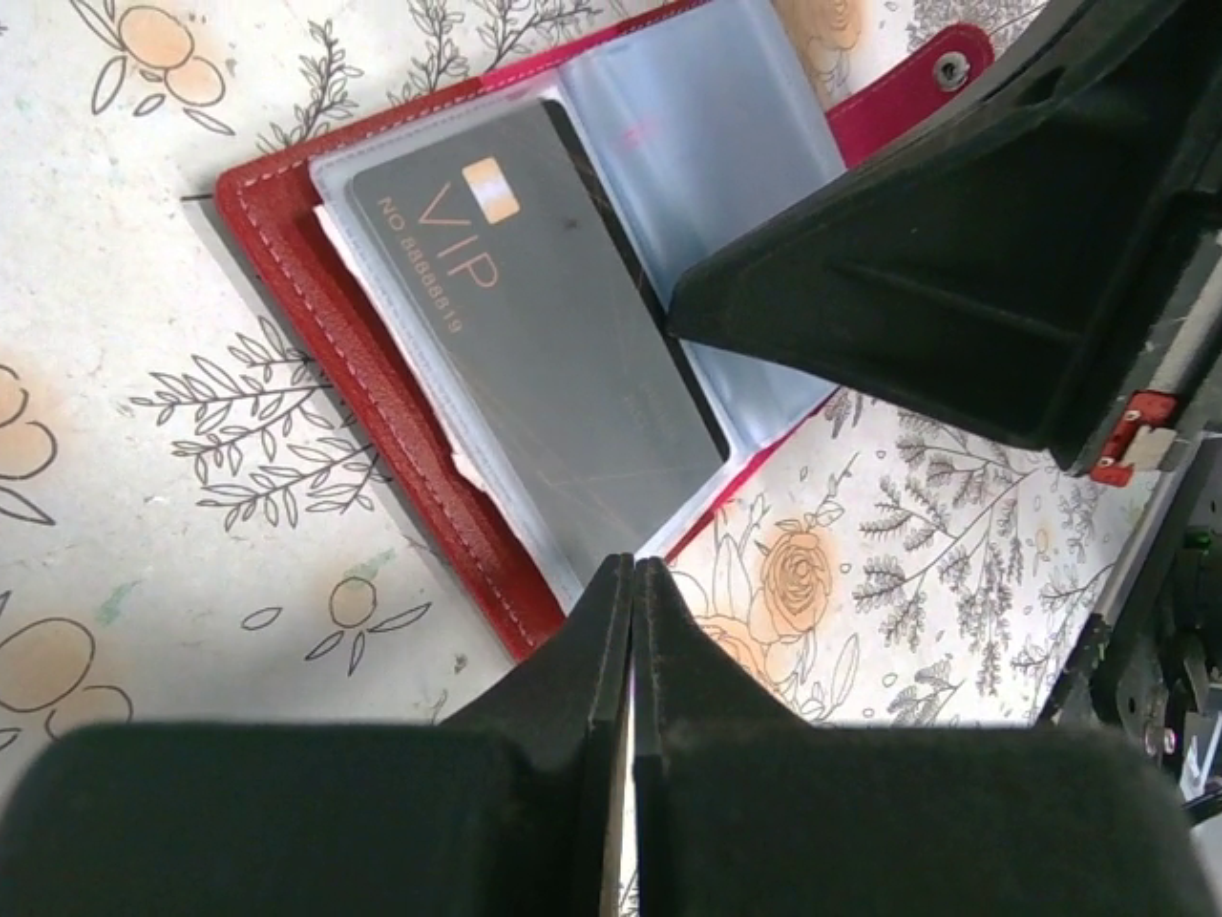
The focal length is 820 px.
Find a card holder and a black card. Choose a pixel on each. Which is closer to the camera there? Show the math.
Card holder: pixel (270, 195), depth ≈ 13.0 cm
Black card: pixel (489, 214), depth ≈ 15.1 cm
Compare the depths: 13.0 < 15.1
Closer to the camera: card holder
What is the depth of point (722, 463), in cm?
18.5
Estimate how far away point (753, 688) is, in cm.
8.6
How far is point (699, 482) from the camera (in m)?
0.180
